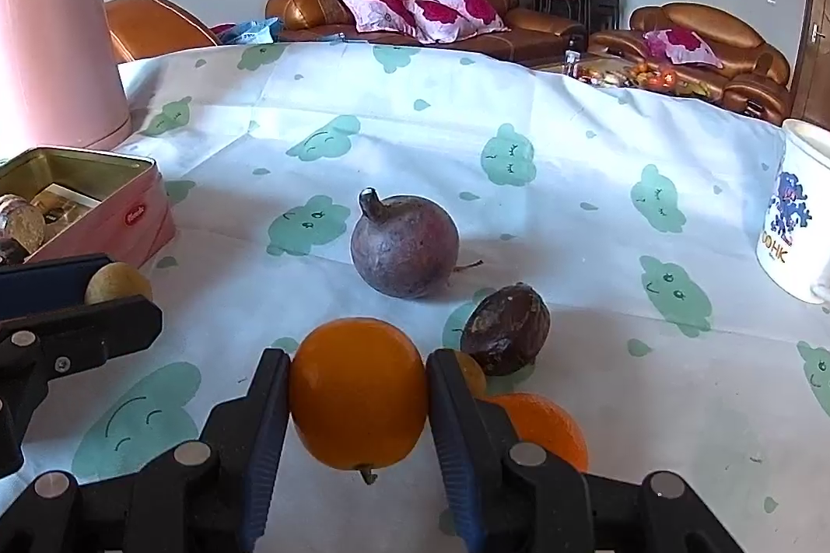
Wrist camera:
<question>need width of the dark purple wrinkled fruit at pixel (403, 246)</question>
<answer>Roughly 5.0cm</answer>
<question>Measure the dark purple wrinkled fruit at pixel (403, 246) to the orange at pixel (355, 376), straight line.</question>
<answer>Roughly 10.8cm</answer>
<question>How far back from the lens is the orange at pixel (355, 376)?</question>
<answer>Roughly 10.8cm</answer>
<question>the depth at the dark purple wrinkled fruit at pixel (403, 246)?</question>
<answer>Roughly 21.0cm</answer>
